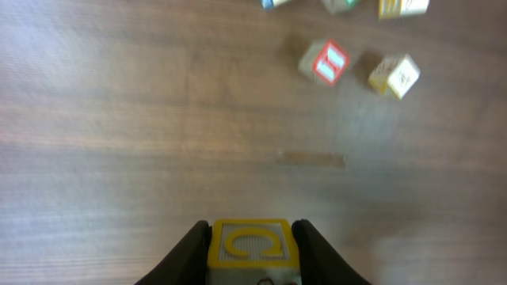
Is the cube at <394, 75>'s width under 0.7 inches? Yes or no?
No.
